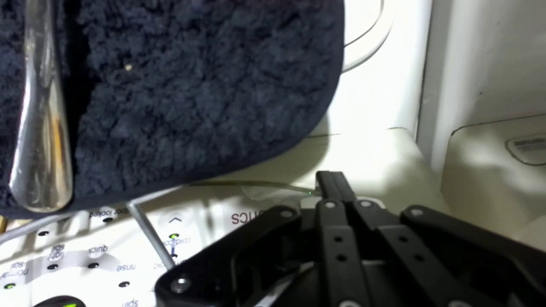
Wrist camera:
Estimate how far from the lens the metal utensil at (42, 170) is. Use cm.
About 10.7cm.
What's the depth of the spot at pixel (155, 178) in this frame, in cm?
About 11.0cm.
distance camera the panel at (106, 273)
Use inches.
About 6.8in.
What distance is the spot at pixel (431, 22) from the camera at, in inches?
About 8.3in.
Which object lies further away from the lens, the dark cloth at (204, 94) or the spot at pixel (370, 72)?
The spot at pixel (370, 72).
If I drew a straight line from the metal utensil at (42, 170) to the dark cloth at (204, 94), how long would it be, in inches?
About 2.4in.
